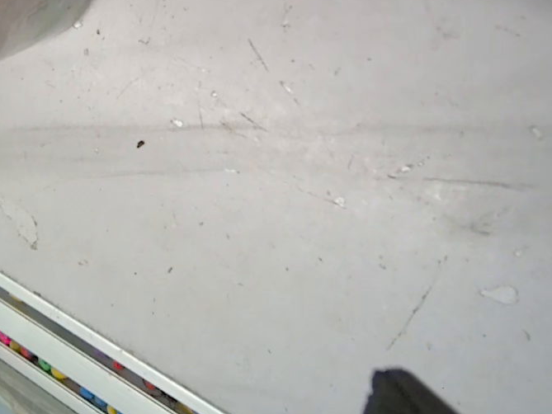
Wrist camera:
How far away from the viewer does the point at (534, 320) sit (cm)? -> 22.1 centimeters.
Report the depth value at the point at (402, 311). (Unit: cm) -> That's 23.2 centimeters.
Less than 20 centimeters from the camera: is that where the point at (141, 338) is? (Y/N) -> N
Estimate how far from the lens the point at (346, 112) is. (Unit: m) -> Looks like 0.202 meters.
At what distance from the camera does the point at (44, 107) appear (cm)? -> The depth is 22.9 centimeters.
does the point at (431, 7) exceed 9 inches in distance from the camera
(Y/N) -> N
